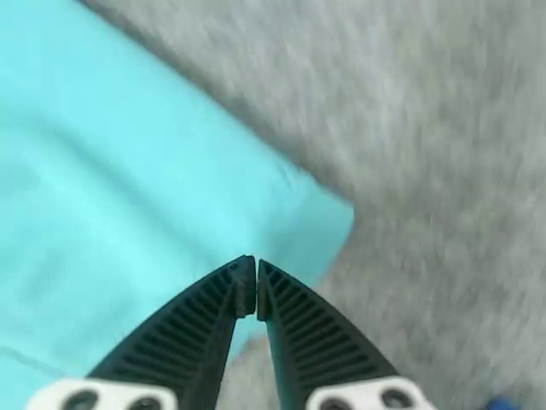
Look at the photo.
(1) Figure out whether pixel (522, 313) or pixel (191, 67) is nearer the camera. Tell me briefly.
Solution: Pretty sure it's pixel (191, 67).
(2) Find the depth of pixel (357, 322). In millimetres, please. Tell me briefly.
Solution: It's roughly 182 mm from the lens.
(3) So how much further back is pixel (438, 377) than pixel (357, 60), then, in millimetres? Tell me briefly.
Solution: 38 mm.
(4) What's the distance to pixel (231, 301) from the camera position, in millimetres? Tell me briefly.
Solution: 112 mm, roughly.
(5) In the actual world, pixel (137, 15) is how far from pixel (522, 313), in millimetres? Tell me briefly.
Solution: That's roughly 220 mm.
